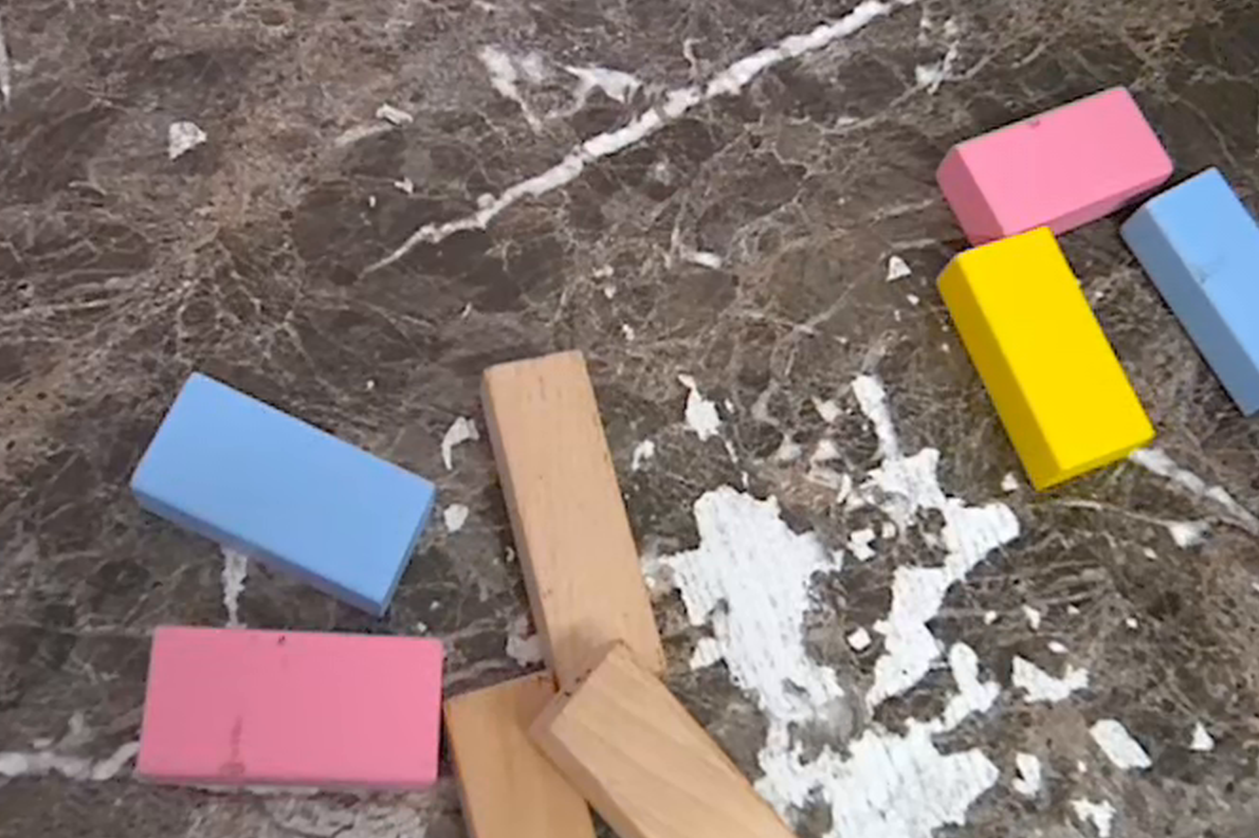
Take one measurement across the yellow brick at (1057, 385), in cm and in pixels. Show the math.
Real size ~ 6.1 cm
Opposite edges: (987, 245), (1098, 467)
Apparent size = sqrt((1098 - 987)**2 + (467 - 245)**2) = 248 px
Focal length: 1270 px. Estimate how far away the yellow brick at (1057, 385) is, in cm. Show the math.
Depth = focal length * real size / apparent size = 1270 * 6.1 / 248 = 31.2 cm
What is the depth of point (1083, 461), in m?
0.318
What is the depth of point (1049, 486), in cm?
32.3
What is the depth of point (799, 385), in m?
0.329
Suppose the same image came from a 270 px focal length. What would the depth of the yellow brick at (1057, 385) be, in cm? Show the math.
Depth = focal length * real size / apparent size = 270 * 6.1 / 248 = 6.6 cm
